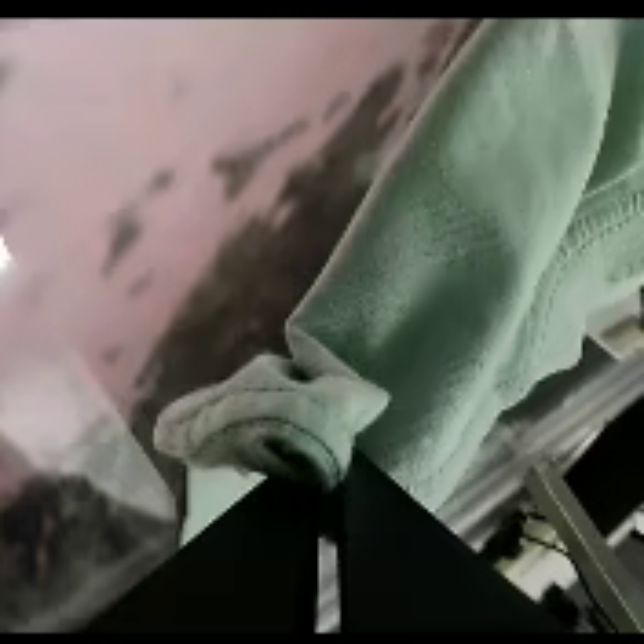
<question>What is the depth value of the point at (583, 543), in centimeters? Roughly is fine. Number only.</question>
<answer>64</answer>
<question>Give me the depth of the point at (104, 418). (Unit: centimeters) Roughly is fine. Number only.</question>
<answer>26</answer>
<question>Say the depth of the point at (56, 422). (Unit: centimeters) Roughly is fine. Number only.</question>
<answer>25</answer>
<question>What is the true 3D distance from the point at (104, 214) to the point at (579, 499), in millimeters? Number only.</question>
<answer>719</answer>
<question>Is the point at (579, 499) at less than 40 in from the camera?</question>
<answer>yes</answer>
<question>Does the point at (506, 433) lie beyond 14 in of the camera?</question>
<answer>yes</answer>
